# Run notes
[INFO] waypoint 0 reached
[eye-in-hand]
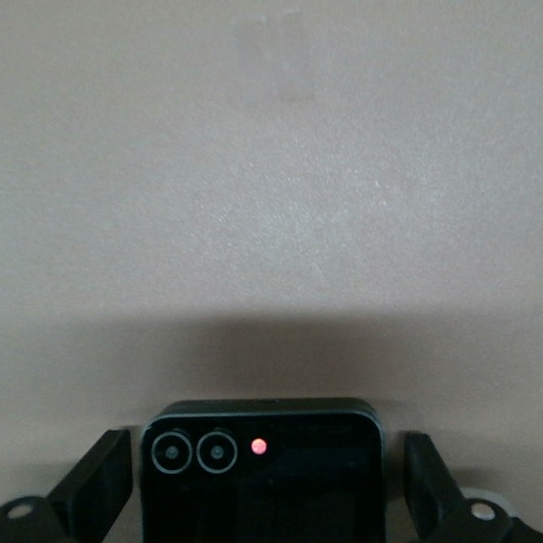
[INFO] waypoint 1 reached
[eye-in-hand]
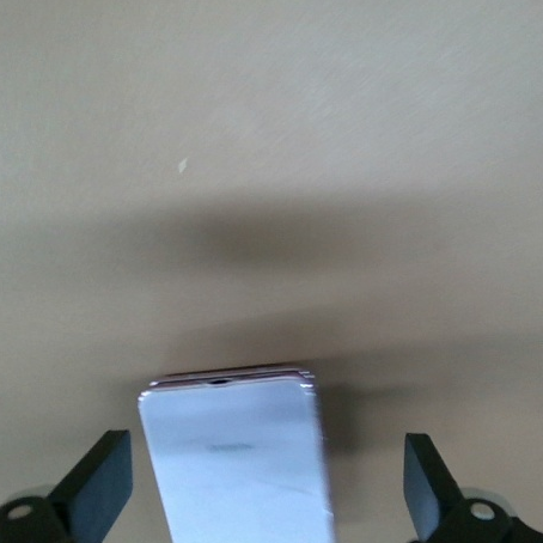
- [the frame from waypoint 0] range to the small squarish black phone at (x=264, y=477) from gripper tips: 3.0 centimetres
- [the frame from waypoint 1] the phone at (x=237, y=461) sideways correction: Left: 1.5 centimetres
